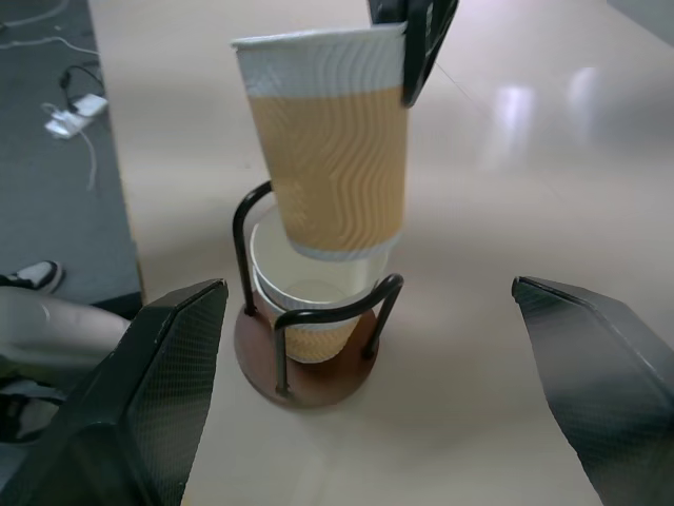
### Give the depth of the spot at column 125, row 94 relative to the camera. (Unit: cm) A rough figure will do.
45

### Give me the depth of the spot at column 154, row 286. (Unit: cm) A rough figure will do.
32

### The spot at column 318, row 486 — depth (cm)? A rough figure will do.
26

